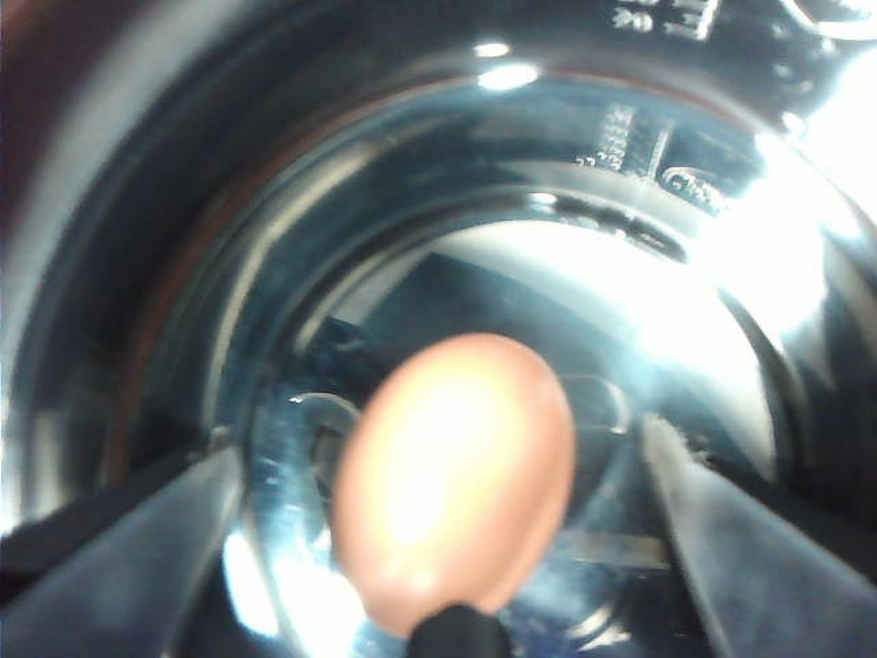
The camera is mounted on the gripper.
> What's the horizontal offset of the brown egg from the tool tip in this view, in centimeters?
0.1 centimeters right
